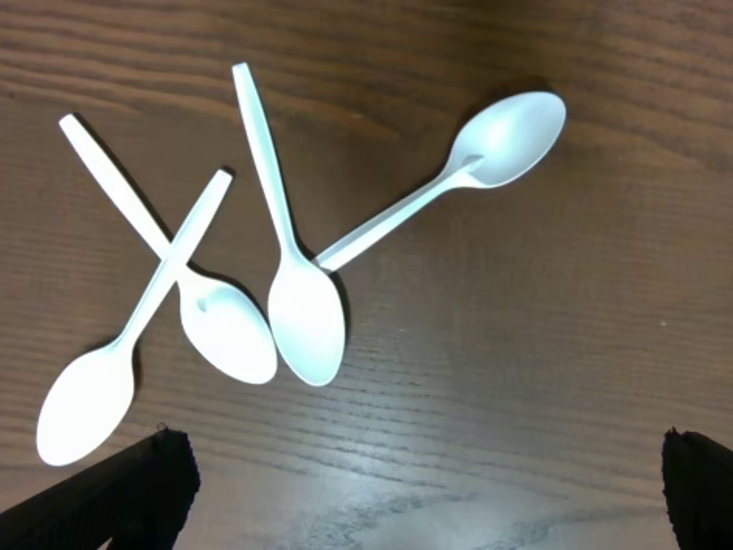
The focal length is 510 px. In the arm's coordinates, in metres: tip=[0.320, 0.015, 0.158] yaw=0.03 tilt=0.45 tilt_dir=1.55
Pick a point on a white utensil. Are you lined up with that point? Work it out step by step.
White utensil: at (303, 297)
Spot straight below the gripper: (413, 344)
Gap right in the picture ~ -0.055 m
Gap up in the picture ~ 0.024 m
Picture right, in the arm's axes = (cos(yaw), sin(yaw)) = (cos(0.03), sin(0.03)) = (1.000, 0.030)
Picture up, in the arm's axes = (-sin(yaw), cos(yaw)) = (-0.030, 1.000)
Move = gap right * picture right + gap up * picture up = -0.055 * (1.000, 0.030) + 0.024 * (-0.030, 1.000) = (-0.056, 0.022) m
Goal = tip + move = (0.320, 0.015) + (-0.056, 0.022) = (0.264, 0.037) m
Length of the move = sqrt((-0.056)**2 + 0.022**2) = 0.060 m
Lined up (within 0.02 m)? 0.060 >= 0.02, so no
